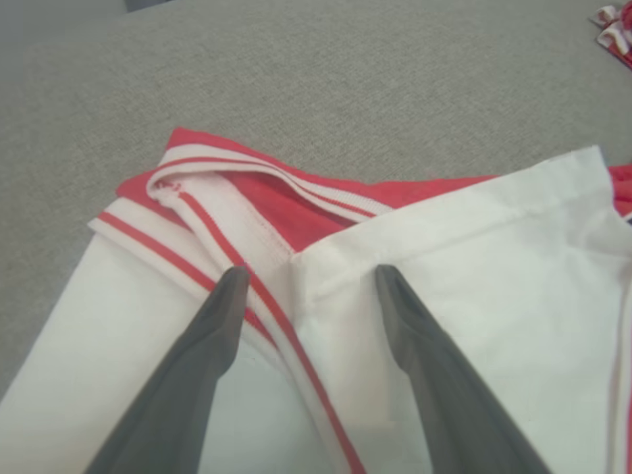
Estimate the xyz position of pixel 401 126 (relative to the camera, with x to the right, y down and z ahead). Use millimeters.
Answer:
(44, -57, 169)

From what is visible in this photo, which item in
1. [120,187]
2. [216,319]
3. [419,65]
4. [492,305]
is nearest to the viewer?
[216,319]

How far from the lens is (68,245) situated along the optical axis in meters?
0.116

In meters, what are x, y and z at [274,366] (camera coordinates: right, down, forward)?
(-0.013, 0.042, 0.102)

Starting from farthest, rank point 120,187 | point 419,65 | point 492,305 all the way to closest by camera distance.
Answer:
1. point 419,65
2. point 120,187
3. point 492,305

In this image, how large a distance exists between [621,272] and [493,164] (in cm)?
7.7

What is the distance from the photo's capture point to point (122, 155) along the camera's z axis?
13.8 centimetres

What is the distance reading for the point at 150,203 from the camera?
120 mm

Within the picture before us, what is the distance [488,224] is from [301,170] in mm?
79

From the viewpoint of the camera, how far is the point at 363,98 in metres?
0.175

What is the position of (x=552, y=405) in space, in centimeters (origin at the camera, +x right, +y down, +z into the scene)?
(7.3, 5.2, 9.4)

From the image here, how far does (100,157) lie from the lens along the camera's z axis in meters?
0.136

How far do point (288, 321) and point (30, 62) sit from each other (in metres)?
0.193

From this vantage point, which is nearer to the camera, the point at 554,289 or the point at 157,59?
the point at 554,289

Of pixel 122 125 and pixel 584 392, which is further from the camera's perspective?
pixel 122 125

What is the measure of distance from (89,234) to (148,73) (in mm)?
94

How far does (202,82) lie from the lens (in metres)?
0.166

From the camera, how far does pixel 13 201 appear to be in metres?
0.122

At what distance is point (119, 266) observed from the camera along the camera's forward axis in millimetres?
114

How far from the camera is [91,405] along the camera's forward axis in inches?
3.72

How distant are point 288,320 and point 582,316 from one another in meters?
0.101

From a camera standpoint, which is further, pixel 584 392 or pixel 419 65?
pixel 419 65

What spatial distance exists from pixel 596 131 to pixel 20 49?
13.38 inches
